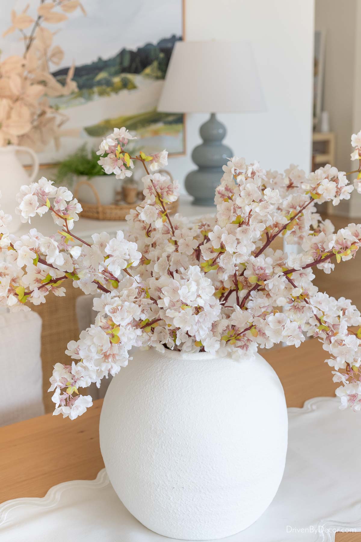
Which of the table lamp at [212, 96] and the woven rattan tray at [113, 208] is the physically bigger object?
Answer:
The table lamp
What's the depth to the woven rattan tray at [113, 208]? Answer in metres.
Answer:
3.23 meters
Find the true width of the table lamp at [212, 96]. Answer in metres.
Answer:
0.40 meters
What is the true length of the gray gourd lamp base at [208, 162], not its size in pixels? Answer in metres.
Answer:
0.37 meters
